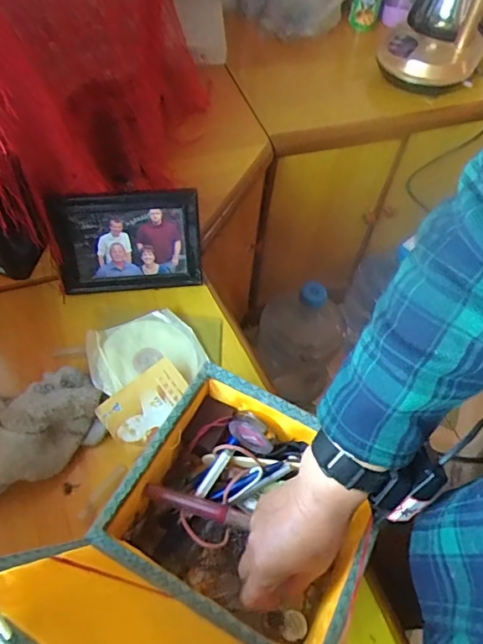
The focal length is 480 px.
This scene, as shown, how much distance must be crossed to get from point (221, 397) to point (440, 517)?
0.239 m

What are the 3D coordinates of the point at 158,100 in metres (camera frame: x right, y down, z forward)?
(-0.147, -0.392, 0.856)

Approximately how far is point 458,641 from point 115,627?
214 millimetres

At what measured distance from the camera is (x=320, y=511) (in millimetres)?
381

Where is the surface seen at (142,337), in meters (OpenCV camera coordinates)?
(-0.124, 0.019, 0.605)

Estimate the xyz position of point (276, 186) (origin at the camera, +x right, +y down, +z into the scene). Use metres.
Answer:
(0.073, -0.285, 1.020)

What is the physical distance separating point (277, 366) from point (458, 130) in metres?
0.664

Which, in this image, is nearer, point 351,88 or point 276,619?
point 276,619

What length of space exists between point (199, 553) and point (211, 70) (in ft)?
3.063

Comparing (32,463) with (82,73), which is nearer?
(32,463)

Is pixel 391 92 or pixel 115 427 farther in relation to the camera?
pixel 391 92

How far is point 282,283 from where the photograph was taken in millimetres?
1297

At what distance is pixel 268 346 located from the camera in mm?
1144

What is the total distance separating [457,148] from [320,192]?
1.099ft

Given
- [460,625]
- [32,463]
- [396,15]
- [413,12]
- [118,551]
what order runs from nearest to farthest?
[460,625], [118,551], [32,463], [413,12], [396,15]

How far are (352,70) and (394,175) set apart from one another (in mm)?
345

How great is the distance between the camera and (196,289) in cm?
66.5

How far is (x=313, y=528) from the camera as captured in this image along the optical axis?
0.383m

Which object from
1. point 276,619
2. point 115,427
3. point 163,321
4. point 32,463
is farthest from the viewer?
point 163,321

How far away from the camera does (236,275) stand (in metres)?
1.178

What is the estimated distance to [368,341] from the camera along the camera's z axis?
34.9 cm

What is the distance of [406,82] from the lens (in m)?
1.020

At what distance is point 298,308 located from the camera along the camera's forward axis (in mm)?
1118
